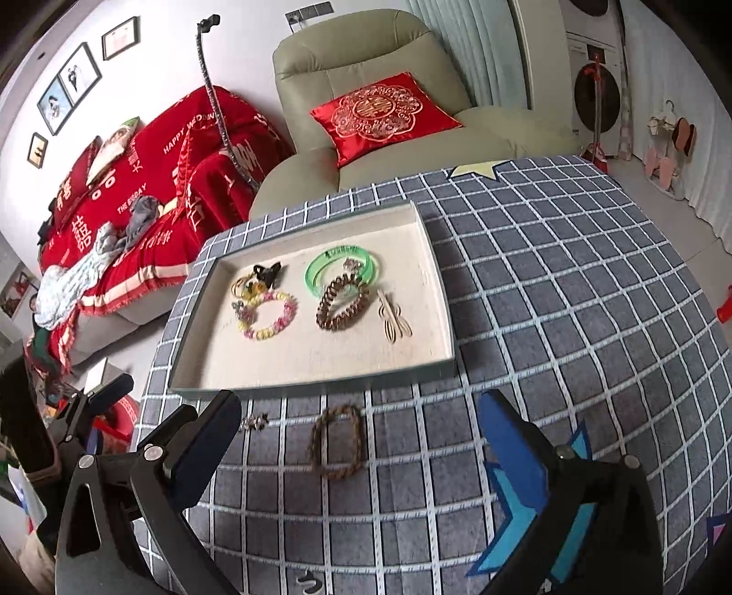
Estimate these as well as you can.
Between the round table at pixel x=571, y=297 and point x=458, y=485, which is further from where the shot was taken? Answer in JSON.
Answer:
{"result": "round table at pixel x=571, y=297"}
depth of the wooden hairpin at pixel x=393, y=318
Use mm. Answer in JSON.
Answer:
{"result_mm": 256}
Can you tell me which is farther away, point x=276, y=283 or point x=560, y=458? Answer in JSON.
Answer:
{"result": "point x=276, y=283"}
Which is at less depth: point x=388, y=210 or point x=351, y=81? Answer in JSON.
Answer:
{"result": "point x=388, y=210"}
Report the depth value at point x=121, y=326. Use mm. Answer in JSON.
Answer:
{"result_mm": 1164}
What's the z-distance of point x=197, y=356 from the camera in mm? Answer in JSON.
Answer:
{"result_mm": 305}
